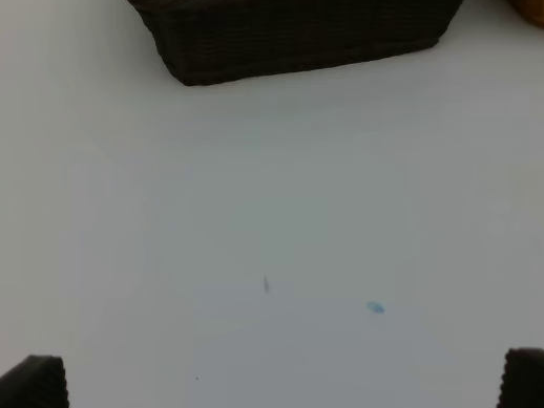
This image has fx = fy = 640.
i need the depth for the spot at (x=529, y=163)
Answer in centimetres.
50.9 centimeters.
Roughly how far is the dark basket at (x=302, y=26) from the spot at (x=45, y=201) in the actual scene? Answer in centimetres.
24.4 centimeters.
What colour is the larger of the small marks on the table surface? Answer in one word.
Blue
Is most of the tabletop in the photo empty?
Yes, most of the tabletop is empty.
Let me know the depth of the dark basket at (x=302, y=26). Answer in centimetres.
51.9 centimeters.
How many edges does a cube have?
12 edges
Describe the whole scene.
A mostly bare, pale surface with a few small marks fills the view. A dark woven-looking container is partly visible at the top, and an orange-brown object peeks in at the top right corner. Two dark gripper fingers show at the lower left and lower right.
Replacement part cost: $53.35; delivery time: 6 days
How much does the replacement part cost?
$53.35
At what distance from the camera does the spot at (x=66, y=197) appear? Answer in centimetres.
48.3 centimeters.
